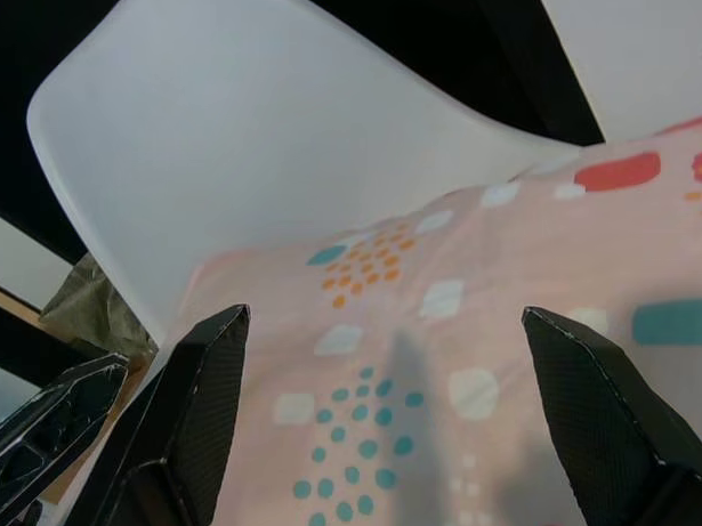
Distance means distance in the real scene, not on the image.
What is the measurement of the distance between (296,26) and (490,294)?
390 mm

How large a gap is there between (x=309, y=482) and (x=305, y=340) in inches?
2.74

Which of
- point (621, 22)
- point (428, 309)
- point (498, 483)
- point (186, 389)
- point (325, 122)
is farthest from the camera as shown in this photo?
point (325, 122)

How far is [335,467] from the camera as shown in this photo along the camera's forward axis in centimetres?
16.2

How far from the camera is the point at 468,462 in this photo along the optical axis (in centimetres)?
13.8

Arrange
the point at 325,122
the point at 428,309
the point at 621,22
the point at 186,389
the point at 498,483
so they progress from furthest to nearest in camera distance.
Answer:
1. the point at 325,122
2. the point at 621,22
3. the point at 428,309
4. the point at 498,483
5. the point at 186,389

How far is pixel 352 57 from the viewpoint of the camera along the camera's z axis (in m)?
0.460

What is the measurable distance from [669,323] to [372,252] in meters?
0.133

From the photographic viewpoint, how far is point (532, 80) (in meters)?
0.406

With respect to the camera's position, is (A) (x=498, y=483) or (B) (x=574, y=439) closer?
(B) (x=574, y=439)

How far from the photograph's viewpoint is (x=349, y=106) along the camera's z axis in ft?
1.544

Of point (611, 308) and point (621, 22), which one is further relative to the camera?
point (621, 22)

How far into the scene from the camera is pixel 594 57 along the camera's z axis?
373 mm

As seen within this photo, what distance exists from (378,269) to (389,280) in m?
0.013

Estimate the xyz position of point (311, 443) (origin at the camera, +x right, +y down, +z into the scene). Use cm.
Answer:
(-1.5, 6.8, 17.4)

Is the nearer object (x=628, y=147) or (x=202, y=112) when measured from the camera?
(x=628, y=147)

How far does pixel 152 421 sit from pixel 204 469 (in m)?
0.014

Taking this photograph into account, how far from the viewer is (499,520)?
123mm

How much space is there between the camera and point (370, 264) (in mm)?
228

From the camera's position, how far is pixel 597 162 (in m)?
0.190

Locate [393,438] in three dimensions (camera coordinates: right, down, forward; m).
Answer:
(0.014, 0.059, 0.156)

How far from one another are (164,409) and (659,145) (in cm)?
19.6

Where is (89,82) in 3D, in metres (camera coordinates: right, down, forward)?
(-0.279, -0.192, 0.488)
